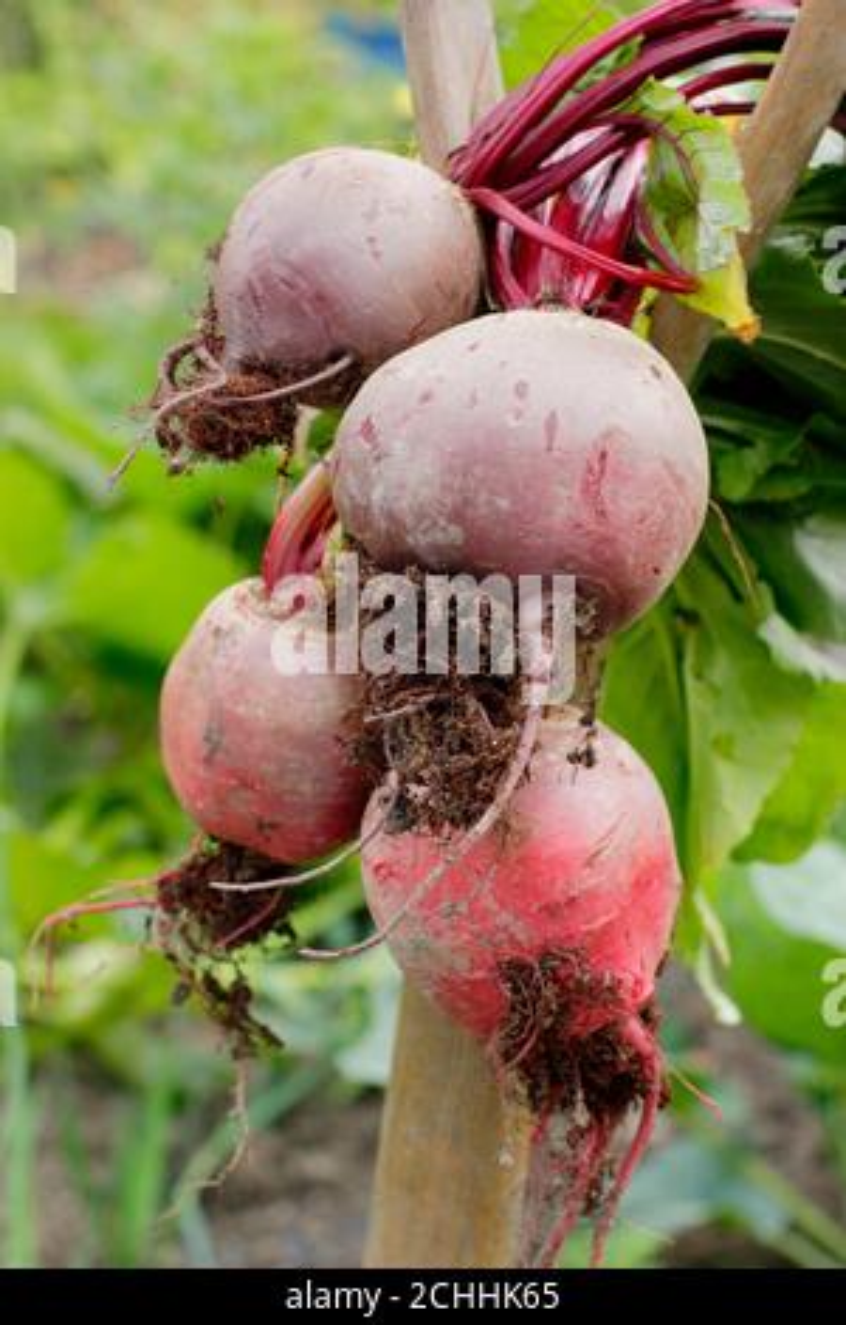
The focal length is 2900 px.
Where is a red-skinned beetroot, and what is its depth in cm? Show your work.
Pixel: (551, 948)
Edge pixels: (545, 723), (596, 1253)
Size in the image = √((596 - 545)² + (1253 - 723)²) = 532 px
Real size ≈ 11.9 cm
Depth = focal length × real size / size in the image = 2900 × 11.9 / 532 = 64.9 cm
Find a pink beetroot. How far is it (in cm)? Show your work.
Pixel: (528, 460)
Edge pixels: (339, 432), (706, 486)
Size in the image = √((706 - 339)² + (486 - 432)²) = 371 px
Real size ≈ 7.9 cm
Depth = focal length × real size / size in the image = 2900 × 7.9 / 371 = 61.8 cm
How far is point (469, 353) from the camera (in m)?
0.62
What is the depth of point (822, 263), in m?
0.72
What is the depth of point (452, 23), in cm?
71.5
